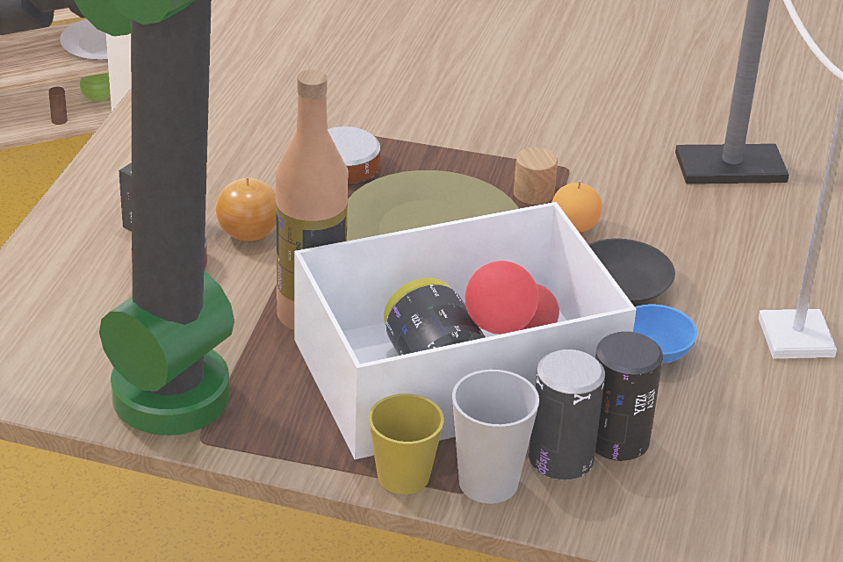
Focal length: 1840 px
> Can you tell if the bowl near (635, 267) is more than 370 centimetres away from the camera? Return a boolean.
False
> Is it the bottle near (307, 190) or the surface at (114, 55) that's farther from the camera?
The surface at (114, 55)
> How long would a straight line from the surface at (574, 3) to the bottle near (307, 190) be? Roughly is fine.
86 centimetres
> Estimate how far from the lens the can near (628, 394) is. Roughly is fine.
181 centimetres
